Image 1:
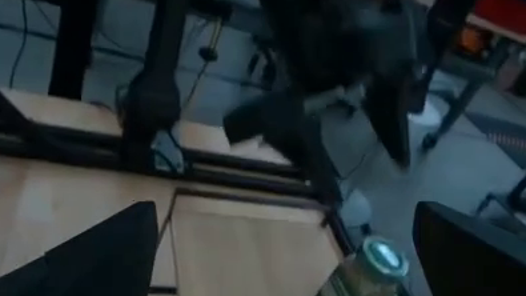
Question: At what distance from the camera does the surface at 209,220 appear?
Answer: around 0.49 meters

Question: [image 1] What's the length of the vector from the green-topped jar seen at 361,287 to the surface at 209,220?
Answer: around 0.19 meters

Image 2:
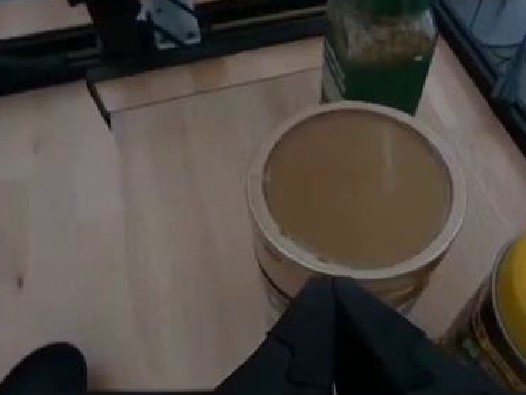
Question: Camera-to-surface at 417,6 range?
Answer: around 0.19 meters

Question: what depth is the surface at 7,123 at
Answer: around 0.52 meters

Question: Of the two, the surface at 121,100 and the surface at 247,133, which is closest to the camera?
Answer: the surface at 247,133

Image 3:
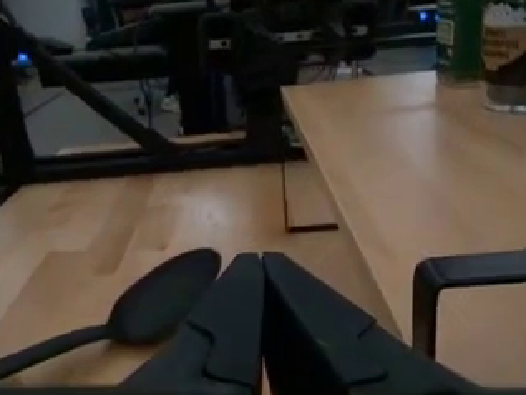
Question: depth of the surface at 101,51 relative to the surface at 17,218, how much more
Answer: around 0.51 meters

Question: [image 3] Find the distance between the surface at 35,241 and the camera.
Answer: around 0.58 meters

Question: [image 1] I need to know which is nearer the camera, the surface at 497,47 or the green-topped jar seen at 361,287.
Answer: the green-topped jar seen at 361,287

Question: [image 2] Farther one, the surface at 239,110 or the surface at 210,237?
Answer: the surface at 239,110

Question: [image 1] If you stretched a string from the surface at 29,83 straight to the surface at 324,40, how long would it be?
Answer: around 2.18 meters

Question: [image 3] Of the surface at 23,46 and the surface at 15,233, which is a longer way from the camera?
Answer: the surface at 23,46

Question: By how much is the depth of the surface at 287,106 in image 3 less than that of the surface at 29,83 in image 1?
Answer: 1.67 meters

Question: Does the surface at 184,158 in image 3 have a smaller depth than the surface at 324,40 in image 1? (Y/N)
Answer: N

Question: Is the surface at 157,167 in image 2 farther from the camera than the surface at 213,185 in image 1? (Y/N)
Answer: N

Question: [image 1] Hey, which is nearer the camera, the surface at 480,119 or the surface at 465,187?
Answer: the surface at 465,187

